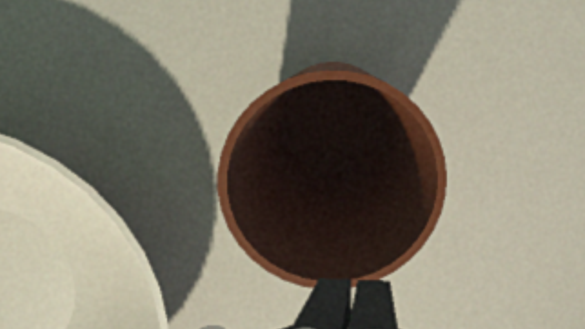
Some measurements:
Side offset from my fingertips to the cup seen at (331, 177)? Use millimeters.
left 23mm
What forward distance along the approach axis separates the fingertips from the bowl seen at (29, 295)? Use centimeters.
about 16.6cm
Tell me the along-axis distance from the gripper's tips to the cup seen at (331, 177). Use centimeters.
about 17.1cm
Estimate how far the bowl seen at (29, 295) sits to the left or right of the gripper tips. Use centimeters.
left 15.8cm
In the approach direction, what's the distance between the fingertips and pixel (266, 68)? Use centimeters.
about 17.6cm
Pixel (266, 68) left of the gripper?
yes
